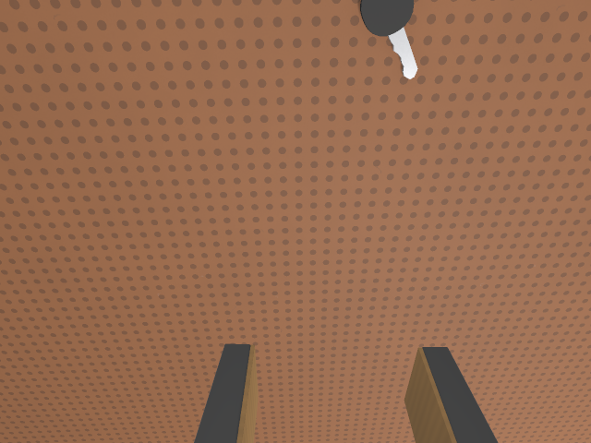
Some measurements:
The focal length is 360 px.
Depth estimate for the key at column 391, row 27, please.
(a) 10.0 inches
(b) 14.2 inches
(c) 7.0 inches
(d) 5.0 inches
c
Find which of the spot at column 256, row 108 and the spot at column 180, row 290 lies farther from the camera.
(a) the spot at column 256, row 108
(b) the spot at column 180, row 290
b
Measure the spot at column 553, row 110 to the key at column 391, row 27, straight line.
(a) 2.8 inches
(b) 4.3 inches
b
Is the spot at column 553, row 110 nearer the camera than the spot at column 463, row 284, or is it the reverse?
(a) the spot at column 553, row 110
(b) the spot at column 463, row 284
a
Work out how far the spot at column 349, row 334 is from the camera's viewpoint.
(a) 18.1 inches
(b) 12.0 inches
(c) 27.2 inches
b
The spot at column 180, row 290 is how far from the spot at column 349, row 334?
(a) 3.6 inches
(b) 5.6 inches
b
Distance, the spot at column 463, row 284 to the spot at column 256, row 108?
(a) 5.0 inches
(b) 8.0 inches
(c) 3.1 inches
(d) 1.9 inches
b
